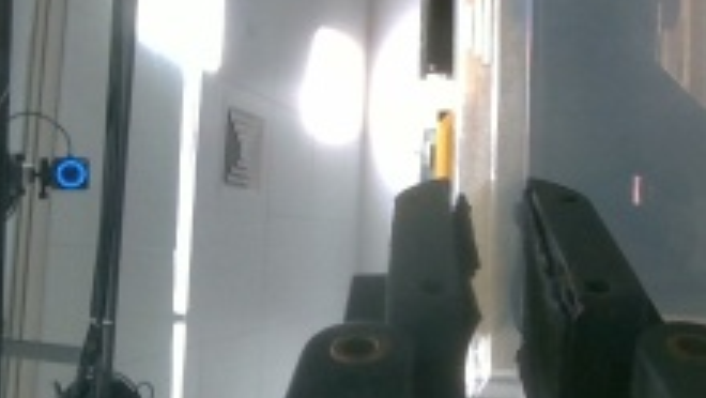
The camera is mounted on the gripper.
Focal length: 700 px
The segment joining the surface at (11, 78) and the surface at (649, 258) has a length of 1.48 m.
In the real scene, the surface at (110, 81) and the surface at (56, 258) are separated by 0.83 m, point to point.
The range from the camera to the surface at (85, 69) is 2.41 m.
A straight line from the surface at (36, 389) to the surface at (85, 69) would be 1.05 m long.
